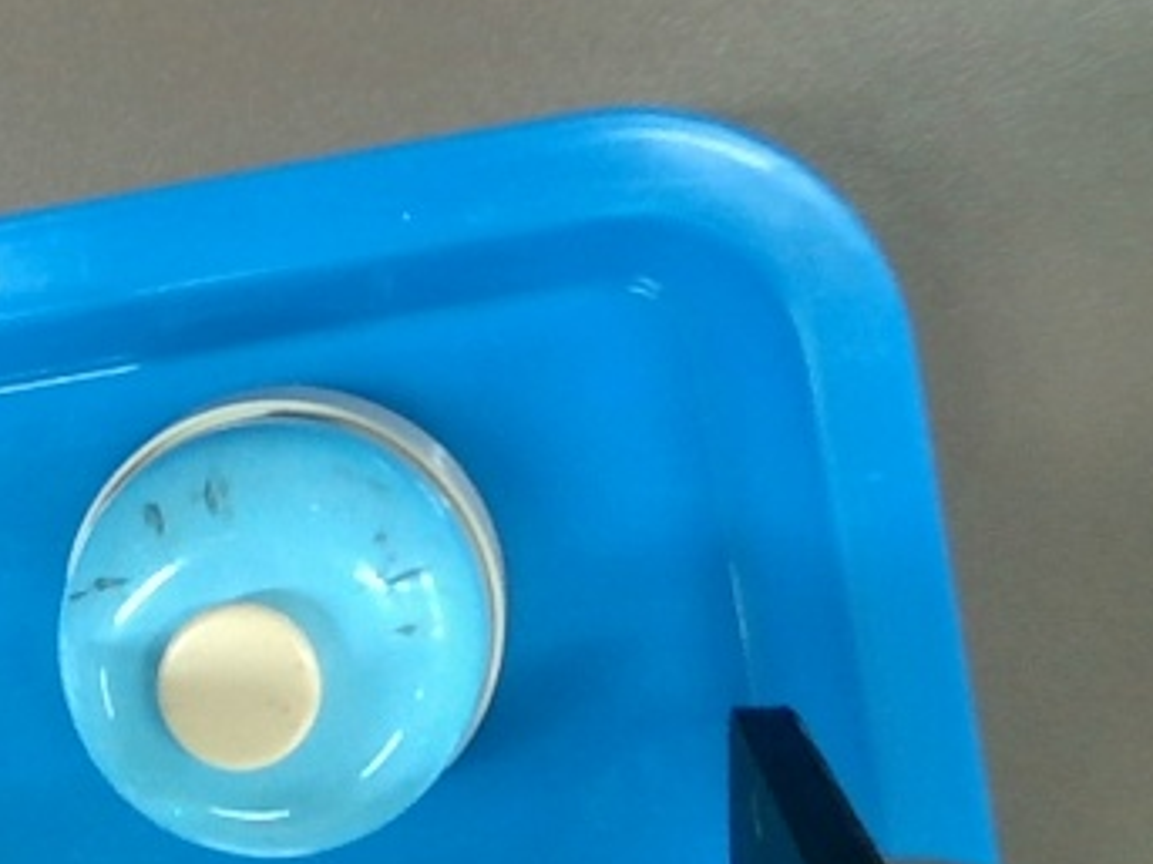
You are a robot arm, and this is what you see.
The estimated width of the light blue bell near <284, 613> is 5.8 centimetres.
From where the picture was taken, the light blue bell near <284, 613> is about 15.8 centimetres away.
